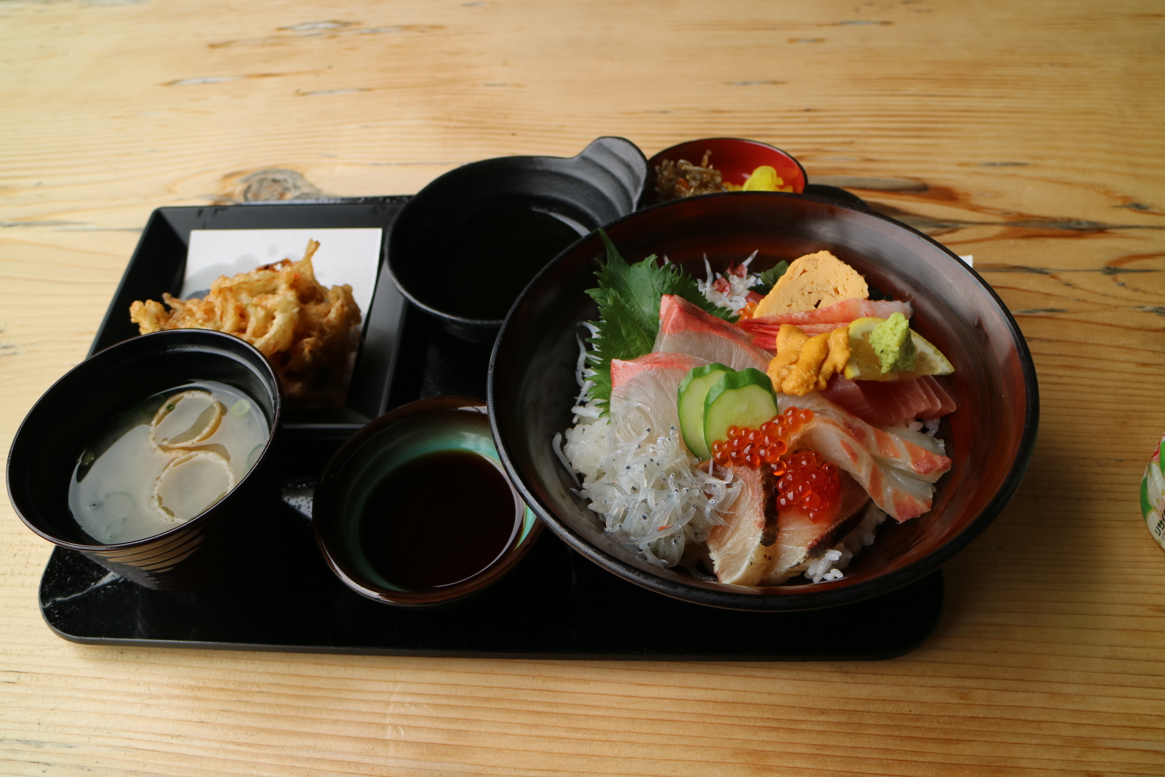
Judging from the image, the black lacquer tray at (459,628) is about 363 mm long.
The span of the black cup at (106,397) from edge to edge is 104 mm.
Checking the soy sauce dish against the white paper slip, the farther from the camera turns out to be the white paper slip.
Out of the seafood rice bowl at (764,398) and the black cup at (106,397), the one further from the camera is the black cup.
The physical width of the seafood rice bowl at (764,398) comes out to 210 mm.
The estimated distance from the white paper slip at (281,246) to the soy sauce dish at (422,506) is 202 mm.
For the soy sauce dish, the width is 84 mm.
